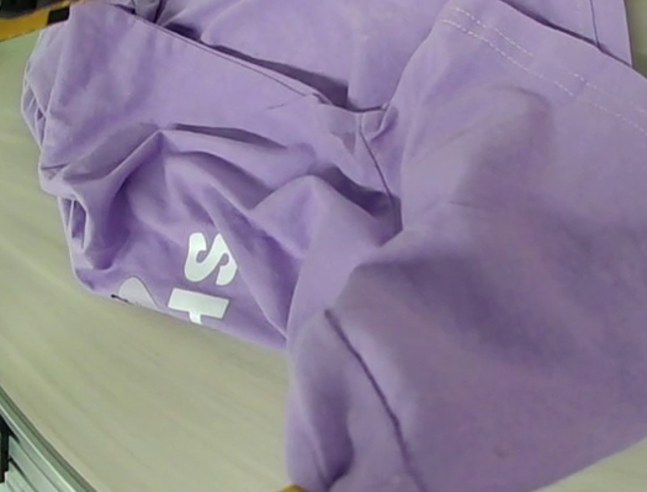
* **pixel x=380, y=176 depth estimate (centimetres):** 20.5
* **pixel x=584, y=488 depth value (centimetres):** 15.8
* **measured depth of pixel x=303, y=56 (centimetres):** 23.7
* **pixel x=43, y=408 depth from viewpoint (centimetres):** 34.2
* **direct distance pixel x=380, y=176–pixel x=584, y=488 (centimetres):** 14.6
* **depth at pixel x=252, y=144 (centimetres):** 24.1
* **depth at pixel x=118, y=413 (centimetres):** 29.0
